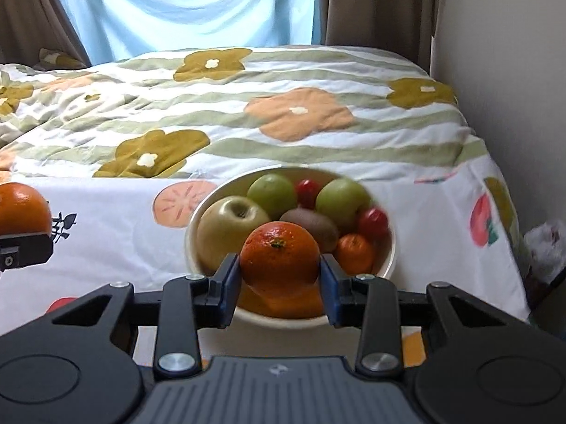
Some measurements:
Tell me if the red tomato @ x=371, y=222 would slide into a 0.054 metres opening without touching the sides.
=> yes
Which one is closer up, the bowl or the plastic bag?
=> the bowl
